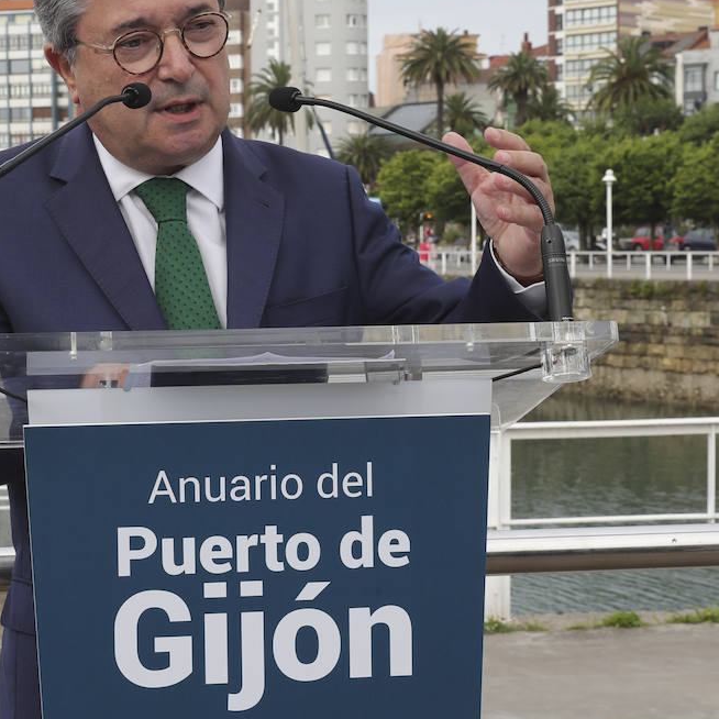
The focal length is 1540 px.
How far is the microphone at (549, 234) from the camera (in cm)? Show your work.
Opposite edges: (271, 88), (573, 318)
Actual size across the line of sight ≈ 35.9 cm
Apparent size = √((573 − 271)² + (318 − 88)²) = 380 px
Depth = focal length × actual size ÷ apparent size = 1540 × 35.9 ÷ 380 = 145.5 cm
